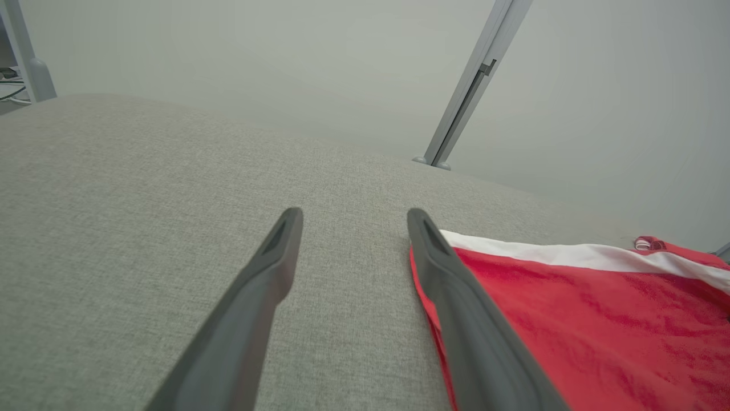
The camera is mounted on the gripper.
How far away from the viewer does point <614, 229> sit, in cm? 42.7 cm
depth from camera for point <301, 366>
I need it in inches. 6.3 in
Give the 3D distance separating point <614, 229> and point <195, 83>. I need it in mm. 885 mm
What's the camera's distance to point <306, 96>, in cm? 65.4 cm
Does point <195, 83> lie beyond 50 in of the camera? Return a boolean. false
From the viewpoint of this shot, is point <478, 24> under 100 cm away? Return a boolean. true
